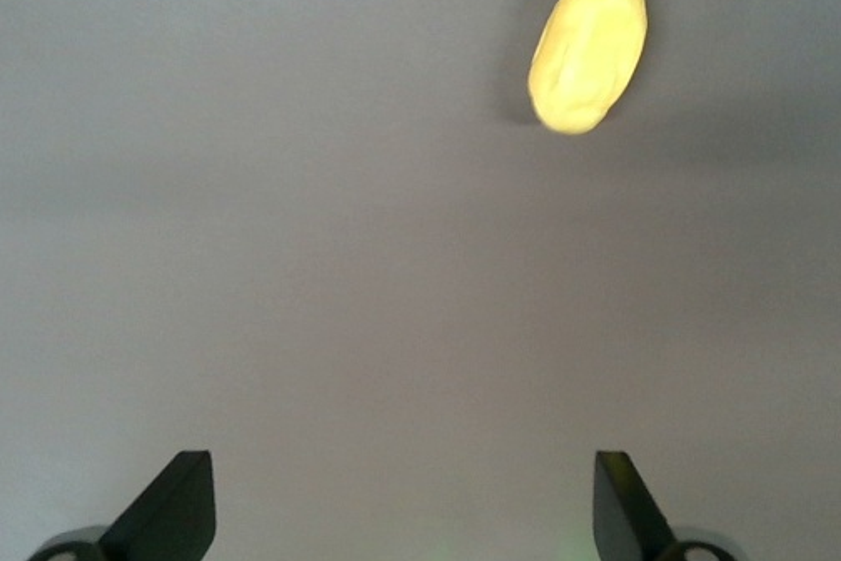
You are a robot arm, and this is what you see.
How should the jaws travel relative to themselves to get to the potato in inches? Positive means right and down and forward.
[+3.3, -6.0, +7.2]
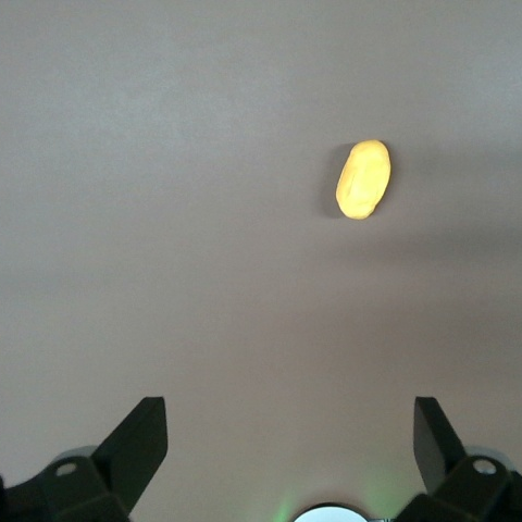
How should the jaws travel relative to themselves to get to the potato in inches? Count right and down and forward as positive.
[+2.5, -5.5, +12.7]
